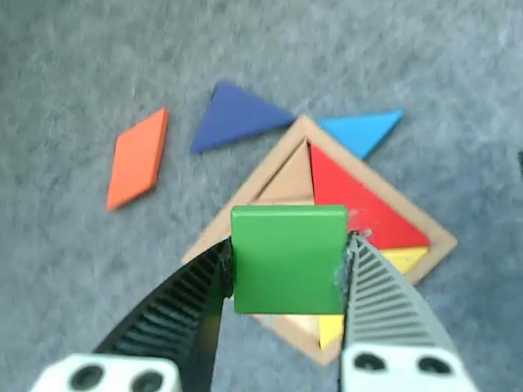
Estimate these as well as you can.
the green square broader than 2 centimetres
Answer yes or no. Yes.
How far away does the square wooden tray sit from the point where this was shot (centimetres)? 21.8
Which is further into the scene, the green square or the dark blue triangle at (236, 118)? dark blue triangle
